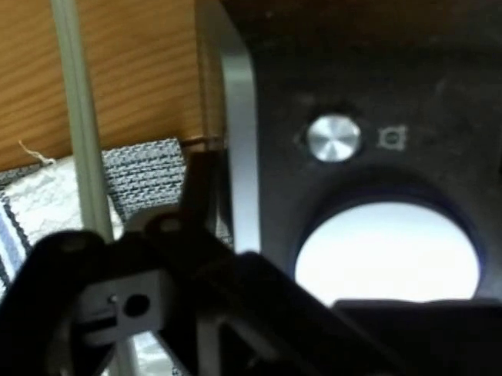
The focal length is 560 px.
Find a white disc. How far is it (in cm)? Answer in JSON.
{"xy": [387, 253], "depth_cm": 12.3}
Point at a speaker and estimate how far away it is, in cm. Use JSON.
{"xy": [390, 101], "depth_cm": 11.5}
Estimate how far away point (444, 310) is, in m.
0.095
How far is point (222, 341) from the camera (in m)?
0.100
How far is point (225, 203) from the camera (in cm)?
13.4
